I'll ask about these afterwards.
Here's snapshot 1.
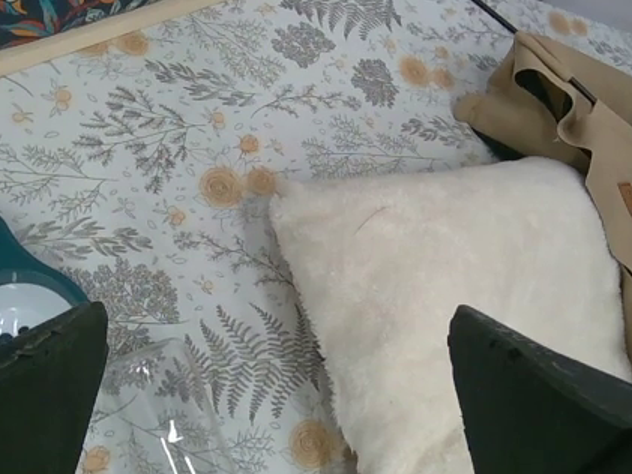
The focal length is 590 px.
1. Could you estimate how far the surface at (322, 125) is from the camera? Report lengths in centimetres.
60
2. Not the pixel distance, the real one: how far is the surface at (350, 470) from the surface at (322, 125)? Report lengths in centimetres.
33
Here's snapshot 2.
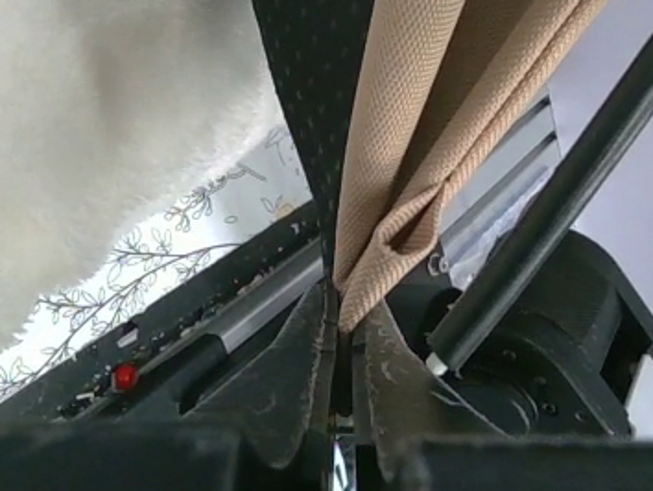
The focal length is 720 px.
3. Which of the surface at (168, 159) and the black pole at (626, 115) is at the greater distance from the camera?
surface at (168, 159)
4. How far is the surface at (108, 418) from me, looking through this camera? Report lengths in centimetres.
28
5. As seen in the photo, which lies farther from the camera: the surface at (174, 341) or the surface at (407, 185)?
surface at (174, 341)
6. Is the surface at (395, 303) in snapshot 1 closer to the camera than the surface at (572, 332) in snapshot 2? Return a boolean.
False
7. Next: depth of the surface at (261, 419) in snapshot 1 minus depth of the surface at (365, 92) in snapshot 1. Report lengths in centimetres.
-16
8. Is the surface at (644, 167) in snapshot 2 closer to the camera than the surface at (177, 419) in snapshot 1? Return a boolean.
False
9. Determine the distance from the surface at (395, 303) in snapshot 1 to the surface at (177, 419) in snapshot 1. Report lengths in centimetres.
19
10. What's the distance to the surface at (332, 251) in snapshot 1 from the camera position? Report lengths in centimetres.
45
